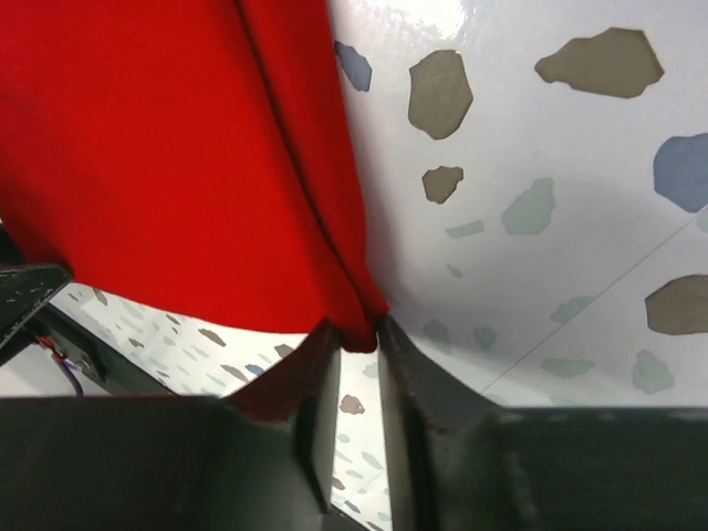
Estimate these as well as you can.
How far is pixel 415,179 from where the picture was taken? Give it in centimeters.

10.8cm

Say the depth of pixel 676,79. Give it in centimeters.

7.1cm

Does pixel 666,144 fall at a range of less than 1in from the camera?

no

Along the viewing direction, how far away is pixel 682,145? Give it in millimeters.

76mm

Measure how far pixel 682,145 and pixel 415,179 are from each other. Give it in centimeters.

5.4cm

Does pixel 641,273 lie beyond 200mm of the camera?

no

